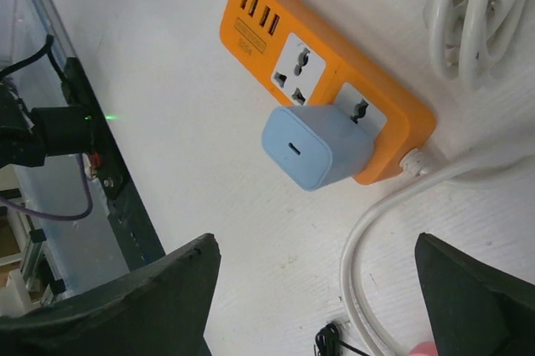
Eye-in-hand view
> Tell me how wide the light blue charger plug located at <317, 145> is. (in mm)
Approximately 51 mm.
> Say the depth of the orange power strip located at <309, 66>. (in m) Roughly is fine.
Somewhere near 0.21 m.
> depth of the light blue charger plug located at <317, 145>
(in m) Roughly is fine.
About 0.17 m.
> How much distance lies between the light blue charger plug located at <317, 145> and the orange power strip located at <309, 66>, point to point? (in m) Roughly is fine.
Approximately 0.07 m.
